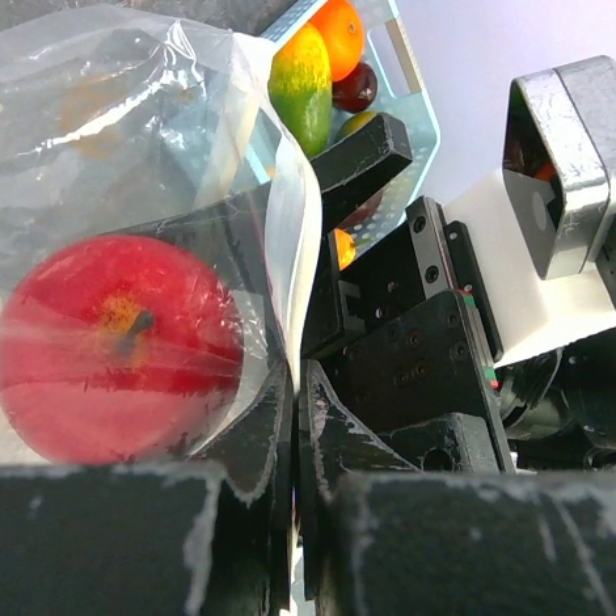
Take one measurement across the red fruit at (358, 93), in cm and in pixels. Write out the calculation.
Physical size ≈ 3.8 cm
Endpoints: (345, 77), (368, 106)
Size in the image = √((368 − 345)² + (106 − 77)²) = 37 px
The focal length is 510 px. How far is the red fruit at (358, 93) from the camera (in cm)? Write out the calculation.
Distance from the camera = focal length × physical size / size in the image = 510 × 3.8 / 37 = 52.4 cm
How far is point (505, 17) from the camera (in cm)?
53.0
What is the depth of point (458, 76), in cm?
58.7
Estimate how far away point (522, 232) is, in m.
0.149
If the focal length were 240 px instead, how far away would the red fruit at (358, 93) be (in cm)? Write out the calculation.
Distance from the camera = focal length × physical size / size in the image = 240 × 3.8 / 37 = 24.6 cm
